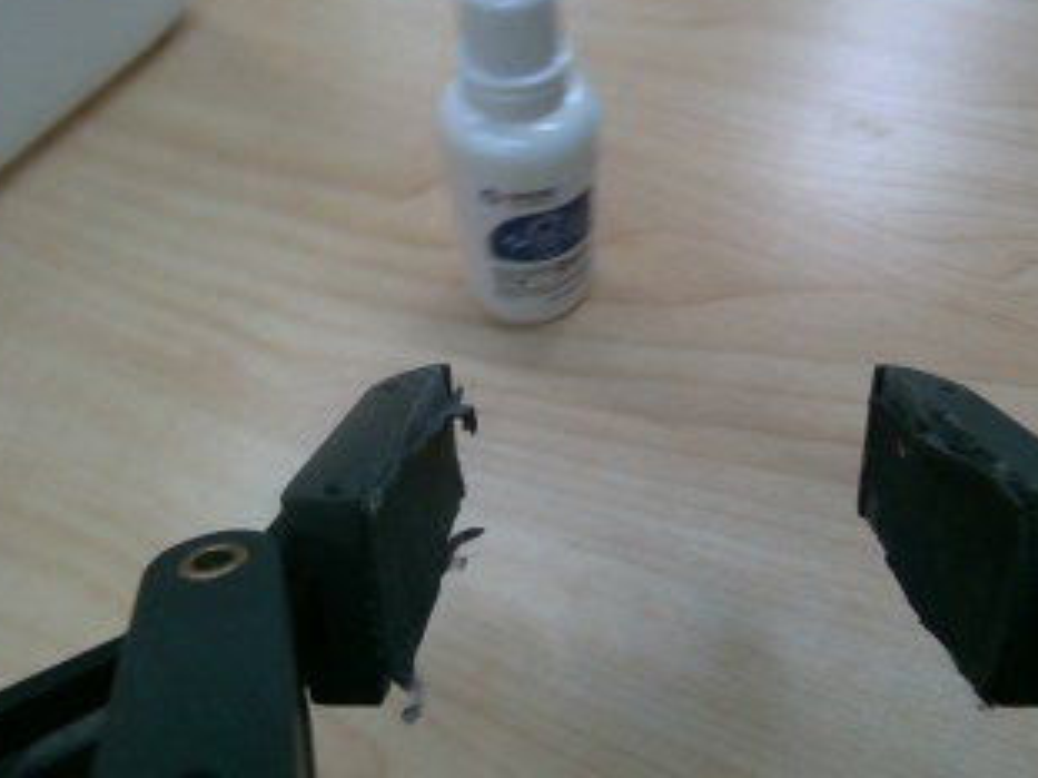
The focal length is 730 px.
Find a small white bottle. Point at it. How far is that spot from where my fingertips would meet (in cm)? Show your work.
Where the fingertips would meet: pixel (660, 419), depth: about 11.2 cm
Small white bottle: pixel (522, 161), depth: about 12.7 cm
Ahead = object depth - fingertip depth = 12.7 - 11.2 = 1.5 cm
Right of the fingertips: about -2.3 cm
Down from the fingertips: about -4.4 cm
Total distance = sqrt(ahead^2 + right^2 + down^2) = sqrt(1.5^2 + (-2.3)^2 + (-4.4)^2) = 5.2 cm
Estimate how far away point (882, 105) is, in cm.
21.4
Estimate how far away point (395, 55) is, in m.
0.219
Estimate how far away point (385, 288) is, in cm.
17.2
